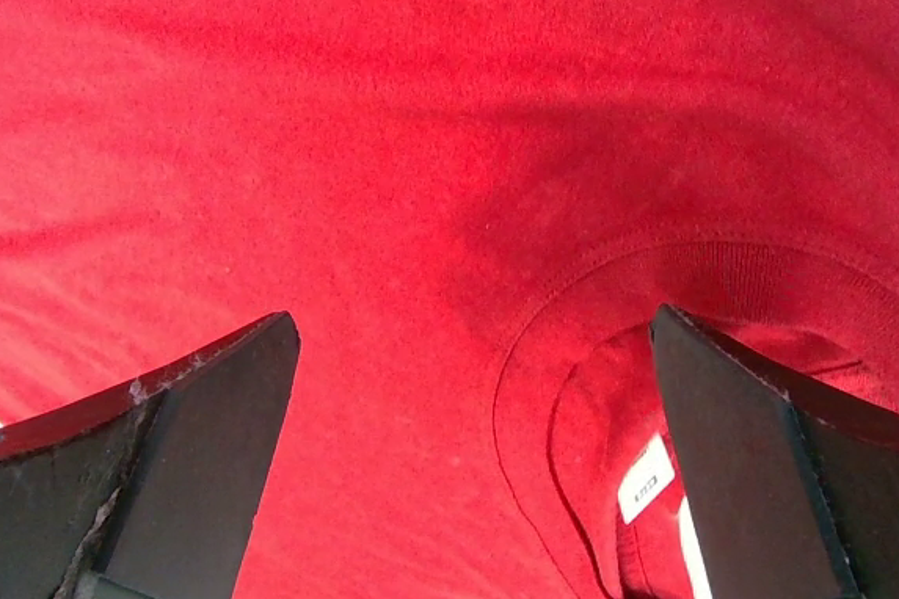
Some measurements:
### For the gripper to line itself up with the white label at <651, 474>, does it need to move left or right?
Right.

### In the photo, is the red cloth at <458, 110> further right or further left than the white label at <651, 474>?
Left.

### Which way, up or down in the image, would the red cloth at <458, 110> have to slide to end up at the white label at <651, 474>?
Down.

